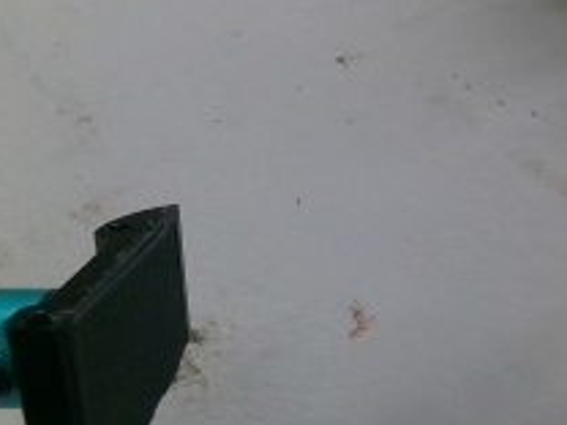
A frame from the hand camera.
The point at x=20, y=246 or the point at x=516, y=404, farther from camera?
(1) the point at x=516, y=404
(2) the point at x=20, y=246
2
The point at x=524, y=284 and the point at x=442, y=118: which one is nearer to the camera?
(1) the point at x=442, y=118
(2) the point at x=524, y=284
2
Given the point at x=560, y=322 and the point at x=167, y=132, return the one closer to the camera.
(1) the point at x=167, y=132
(2) the point at x=560, y=322
2
Can you tell if the point at x=320, y=271 is more than 500 mm away from the camera?
(1) No
(2) Yes
1
Kindly provide the distance between the point at x=20, y=246 and the point at x=516, y=404.
(1) 320 mm
(2) 170 mm
(3) 90 mm
2
